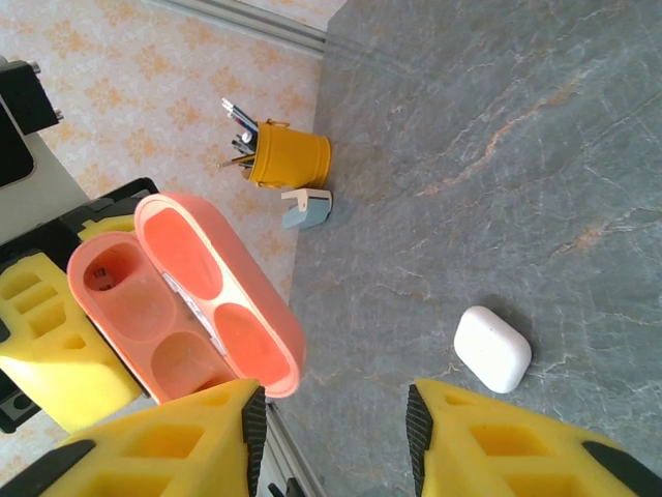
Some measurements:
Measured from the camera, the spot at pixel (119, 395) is 108 mm away.
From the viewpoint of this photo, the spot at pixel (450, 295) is 345 mm away.
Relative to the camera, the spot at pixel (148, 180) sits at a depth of 188 mm.
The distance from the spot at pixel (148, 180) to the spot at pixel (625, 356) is 260 mm.
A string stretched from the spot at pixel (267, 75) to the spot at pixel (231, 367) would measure 747 mm.
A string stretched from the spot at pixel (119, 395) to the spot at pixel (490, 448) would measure 93 mm.
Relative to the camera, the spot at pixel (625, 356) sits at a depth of 214 mm.
